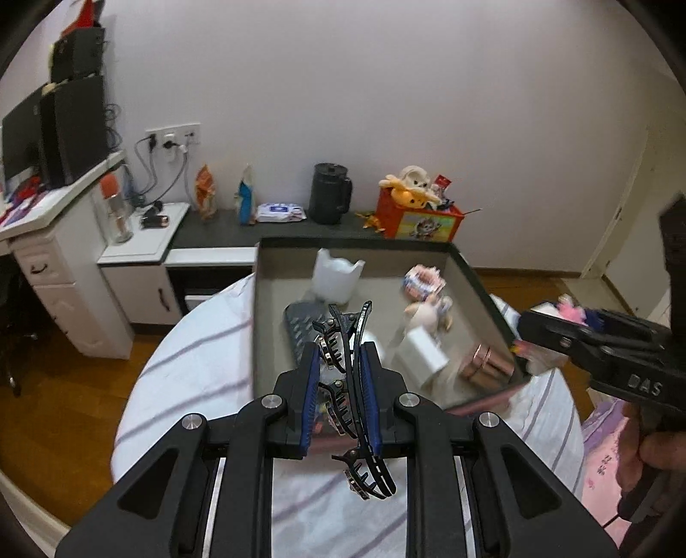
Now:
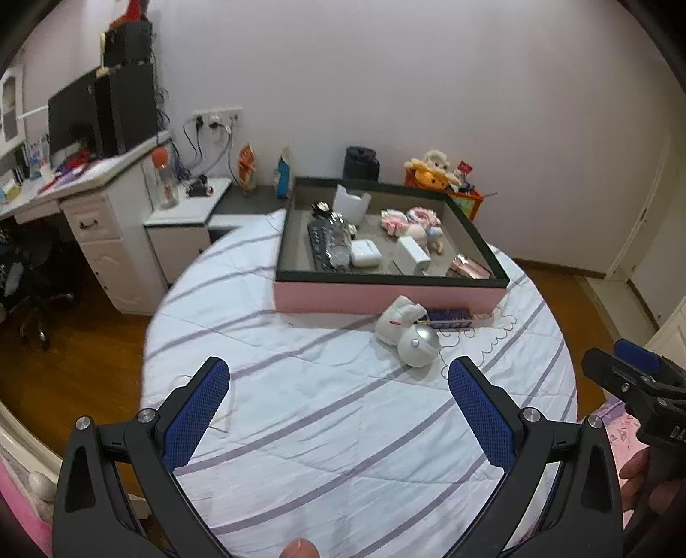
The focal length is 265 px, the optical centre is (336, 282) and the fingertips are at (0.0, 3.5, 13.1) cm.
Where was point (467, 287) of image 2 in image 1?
[495, 398]
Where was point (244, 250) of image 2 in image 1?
[204, 355]
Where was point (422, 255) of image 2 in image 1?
[437, 357]
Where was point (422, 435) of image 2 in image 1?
out of view
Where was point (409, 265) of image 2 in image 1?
[423, 372]
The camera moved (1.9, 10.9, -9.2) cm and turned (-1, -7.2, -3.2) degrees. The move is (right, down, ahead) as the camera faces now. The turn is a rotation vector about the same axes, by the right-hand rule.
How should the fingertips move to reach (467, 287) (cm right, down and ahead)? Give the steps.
Match in image 1: (495, 398)
Lens distortion: too large to triangulate
Depth ≈ 27.6 cm
Right of the camera ≈ 15.0 cm
Down from the camera ≈ 0.6 cm
From the fingertips = (right, down, depth) − fingertips = (15.0, 0.6, 27.6) − (0.0, 3.5, 13.1) = (15.0, -2.9, 14.5) cm
Would the fingertips close on that exact spot? no
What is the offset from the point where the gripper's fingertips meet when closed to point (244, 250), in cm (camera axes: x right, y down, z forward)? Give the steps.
Match in image 1: (204, 355)
Lens distortion: too large to triangulate
Depth ≈ 35.1 cm
Right of the camera ≈ -12.8 cm
Down from the camera ≈ -4.4 cm
From the fingertips = (right, down, depth) − fingertips = (-12.8, -4.4, 35.1) − (0.0, 3.5, 13.1) = (-12.8, -7.9, 22.0) cm
Would the fingertips close on that exact spot? no
